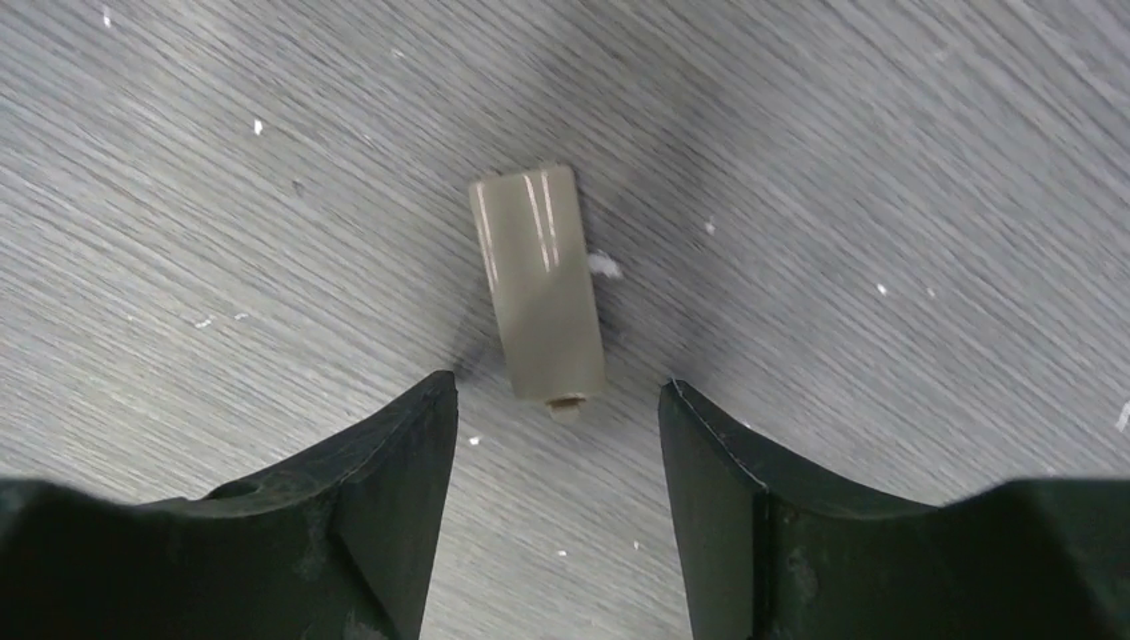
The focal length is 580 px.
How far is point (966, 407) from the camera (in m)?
0.151
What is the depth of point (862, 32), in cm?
11.4
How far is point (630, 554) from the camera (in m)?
0.180
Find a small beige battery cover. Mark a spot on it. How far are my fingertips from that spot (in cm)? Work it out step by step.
Where the fingertips would meet: pixel (556, 387), depth ≈ 14.9 cm
Small beige battery cover: pixel (524, 203), depth ≈ 13.0 cm
Forward = object depth - fingertip depth = 13.0 - 14.9 = -1.9 cm
Right of the fingertips ≈ -0.7 cm
Down from the fingertips ≈ -4.4 cm
Straight-line distance = √(forward² + right² + down²) = √((-1.9)² + (-0.7)² + (-4.4)²) = 4.8 cm
